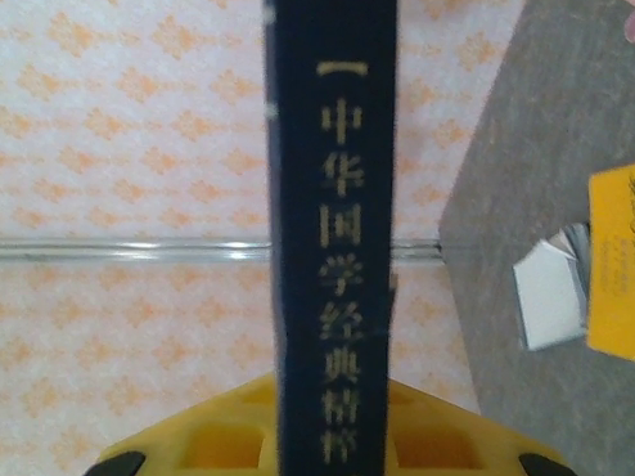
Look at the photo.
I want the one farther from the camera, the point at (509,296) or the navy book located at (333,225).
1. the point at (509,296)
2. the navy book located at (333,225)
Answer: 1.
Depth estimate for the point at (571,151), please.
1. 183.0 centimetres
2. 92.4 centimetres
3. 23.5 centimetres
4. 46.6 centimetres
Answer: 4.
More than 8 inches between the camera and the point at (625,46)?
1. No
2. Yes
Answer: 2.
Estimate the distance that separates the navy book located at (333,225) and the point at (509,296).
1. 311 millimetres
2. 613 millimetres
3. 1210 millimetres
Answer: 2.
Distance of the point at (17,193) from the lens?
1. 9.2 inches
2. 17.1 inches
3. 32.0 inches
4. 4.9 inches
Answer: 3.
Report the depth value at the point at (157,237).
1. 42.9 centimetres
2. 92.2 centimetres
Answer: 2.
